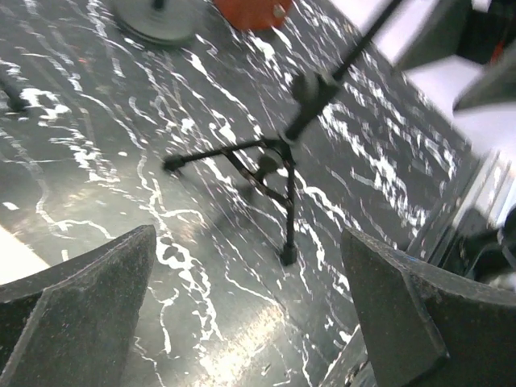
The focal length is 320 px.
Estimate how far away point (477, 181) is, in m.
0.546
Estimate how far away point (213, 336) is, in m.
0.270
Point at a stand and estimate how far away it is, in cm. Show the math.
Position in the image: (160, 22)
Opposite edges: (118, 22), (193, 22)
Size in the image = 193 - 118 = 75 px
Actual size ≈ 9.3 cm
Depth = focal length · actual size / size in the image = 320 · 9.3 / 75 = 39.7 cm
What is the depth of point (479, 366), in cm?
6.4
